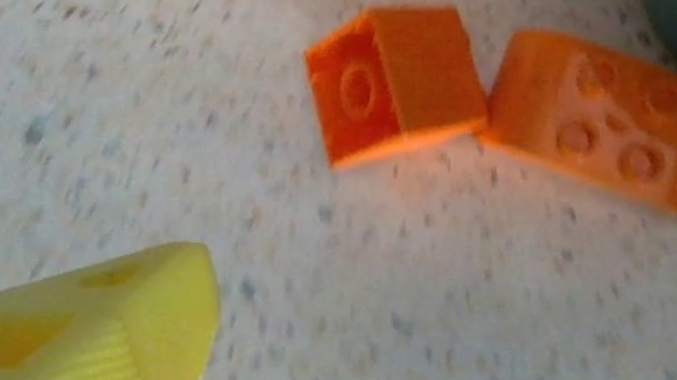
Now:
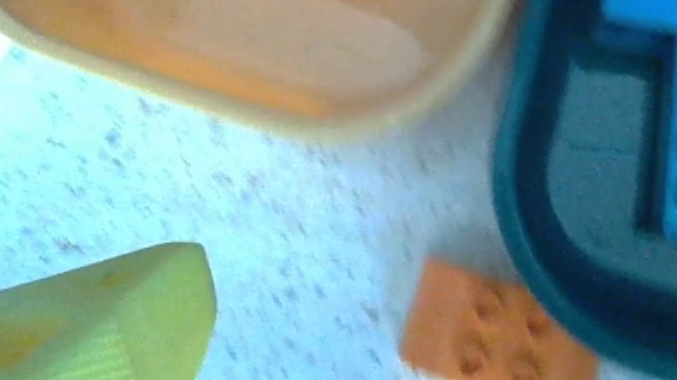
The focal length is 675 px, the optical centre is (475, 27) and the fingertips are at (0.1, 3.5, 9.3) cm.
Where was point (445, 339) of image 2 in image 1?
[544, 117]
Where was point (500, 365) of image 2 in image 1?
[609, 149]
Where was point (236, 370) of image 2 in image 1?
[272, 165]
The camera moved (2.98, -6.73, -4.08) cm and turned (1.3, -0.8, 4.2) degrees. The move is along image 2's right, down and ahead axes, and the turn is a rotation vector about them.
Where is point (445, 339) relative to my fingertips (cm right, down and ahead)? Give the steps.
In image 1: (544, 117)
Lens distortion: small
With the camera's turn undone = (544, 117) rotated by (-1.3, 0.8, -4.2) degrees = (561, 127)
Disparity in y = 127 - 339 = -212 px
Pixels from centre = 127 - 27 = 100 px
Depth = (focal length × move down - pixels from centre × move ahead) / disparity = (675 × (-6.73) - 100 × (-4.08)) / (-212) = (-4542.75 - (-408)) / (-212) = -4134.75 / (-212) = 19.5 cm
Right of the camera = (x - centre x) × depth / focal length = (445 - 475) × 19.5 / 675 = -0.9 cm
Down from the camera = (y - centre y) × depth / focal length = (339 - 27) × 19.5 / 675 = 9.0 cm
From the fingertips = (right, down, depth) - fingertips = (-0.9, 9.0, 19.5) - (0.1, 3.5, 9.3) = (-1.0, 5.5, 10.2) cm
Is that point where the fingertips would close? no
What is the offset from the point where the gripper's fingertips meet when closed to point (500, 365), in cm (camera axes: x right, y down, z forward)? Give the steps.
In image 1: (609, 149)
Lens distortion: small
With the camera's turn undone = (609, 149) rotated by (-1.3, 0.8, -4.2) degrees = (629, 155)
Disparity in y = 155 - 365 = -210 px
Pixels from centre = 155 - 27 = 128 px
Depth = (focal length × move down - pixels from centre × move ahead) / disparity = (675 × (-6.73) - 128 × (-4.08)) / (-210) = (-4542.75 - (-522.24)) / (-210) = -4020.51 / (-210) = 19.1 cm
Right of the camera = (x - centre x) × depth / focal length = (500 - 475) × 19.1 / 675 = 0.7 cm
Down from the camera = (y - centre y) × depth / focal length = (365 - 27) × 19.1 / 675 = 9.6 cm
From the fingertips = (right, down, depth) - fingertips = (0.7, 9.6, 19.1) - (0.1, 3.5, 9.3) = (0.6, 6.1, 9.8) cm
Is that point where the fingertips would close? no
